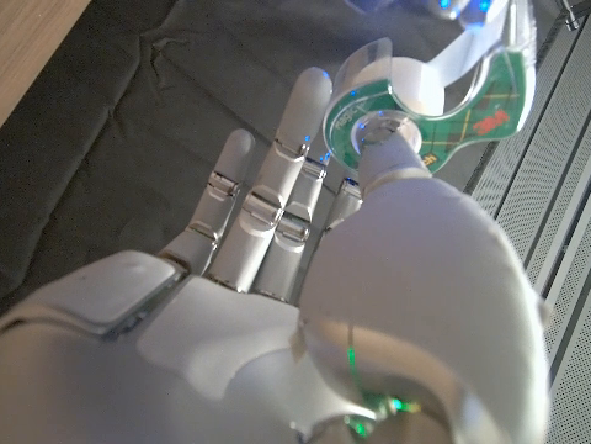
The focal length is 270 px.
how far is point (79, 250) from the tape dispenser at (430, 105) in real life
around 50.5 cm

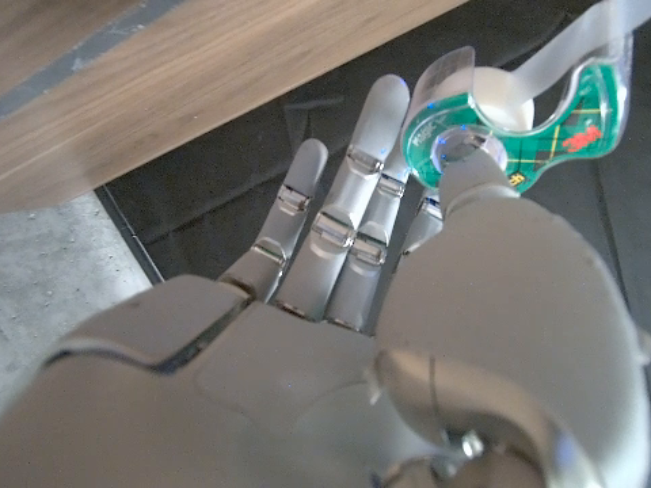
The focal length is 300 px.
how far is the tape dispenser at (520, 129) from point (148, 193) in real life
around 62.2 cm

